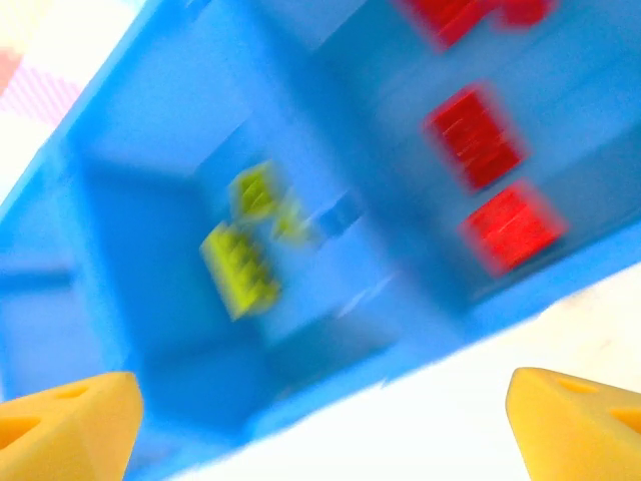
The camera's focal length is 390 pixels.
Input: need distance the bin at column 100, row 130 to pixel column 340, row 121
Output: The distance is about 16.8 cm.
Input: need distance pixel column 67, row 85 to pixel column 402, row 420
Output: The distance is about 45.2 cm.
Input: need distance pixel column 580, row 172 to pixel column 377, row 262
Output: The distance is about 13.5 cm.
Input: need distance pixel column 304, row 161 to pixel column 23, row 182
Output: The distance is about 24.2 cm.
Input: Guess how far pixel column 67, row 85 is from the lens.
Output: Depth: 41.1 cm.
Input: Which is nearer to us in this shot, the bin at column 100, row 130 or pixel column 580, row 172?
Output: Pixel column 580, row 172 is nearer the lens.
